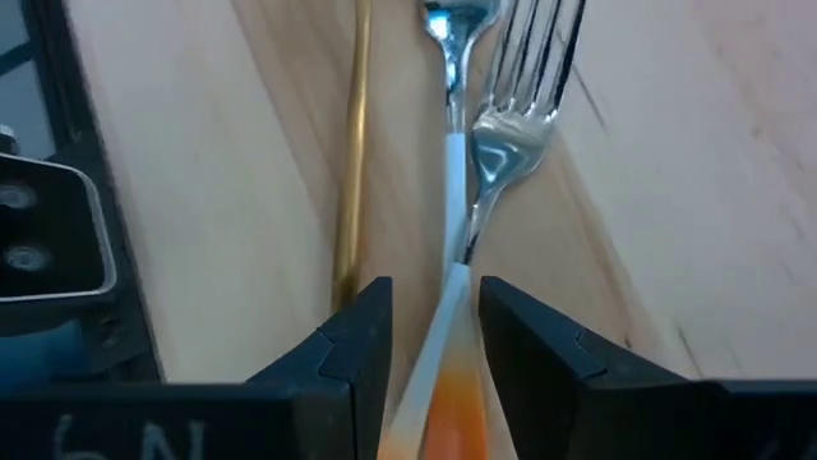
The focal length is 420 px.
> Can you confirm the jaws are lined up with the silver utensil seen at (520, 106) to within 21 millimetres?
No.
> how far till the fingertips are even with the silver utensil seen at (520, 106)
Roughly is fine.
22 millimetres.
